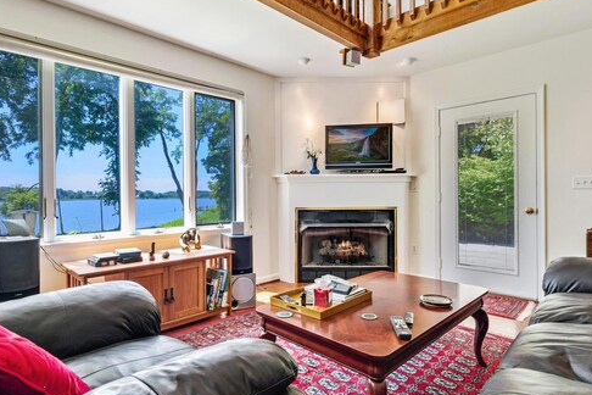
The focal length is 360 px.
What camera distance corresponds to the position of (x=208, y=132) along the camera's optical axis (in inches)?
150

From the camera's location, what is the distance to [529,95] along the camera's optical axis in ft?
11.8

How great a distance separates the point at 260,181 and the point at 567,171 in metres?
3.07

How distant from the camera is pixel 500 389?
1.10m

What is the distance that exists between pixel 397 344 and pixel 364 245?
116 inches

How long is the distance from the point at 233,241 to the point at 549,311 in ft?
8.15

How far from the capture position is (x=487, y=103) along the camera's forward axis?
3852mm

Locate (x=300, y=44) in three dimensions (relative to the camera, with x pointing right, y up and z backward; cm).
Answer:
(4, 144, -339)

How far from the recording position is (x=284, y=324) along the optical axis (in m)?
1.72

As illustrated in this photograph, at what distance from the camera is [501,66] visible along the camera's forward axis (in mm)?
3747

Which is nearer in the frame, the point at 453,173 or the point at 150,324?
the point at 150,324

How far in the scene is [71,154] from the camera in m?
2.83

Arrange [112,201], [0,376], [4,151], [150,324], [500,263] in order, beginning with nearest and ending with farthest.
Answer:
[0,376]
[150,324]
[4,151]
[112,201]
[500,263]

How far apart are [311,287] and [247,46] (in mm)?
2502

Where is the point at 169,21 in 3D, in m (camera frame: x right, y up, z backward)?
(-1.05, 1.46, -2.96)

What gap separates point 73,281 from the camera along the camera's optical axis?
2.48 m

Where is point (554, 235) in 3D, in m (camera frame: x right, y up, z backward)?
(2.47, -0.37, -3.46)

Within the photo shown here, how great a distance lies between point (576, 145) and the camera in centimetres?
334

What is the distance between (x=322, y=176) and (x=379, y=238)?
1.04 m

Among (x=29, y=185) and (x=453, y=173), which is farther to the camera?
(x=453, y=173)

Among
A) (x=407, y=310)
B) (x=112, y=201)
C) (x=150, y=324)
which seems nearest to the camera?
(x=150, y=324)

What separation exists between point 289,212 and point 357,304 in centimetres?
232
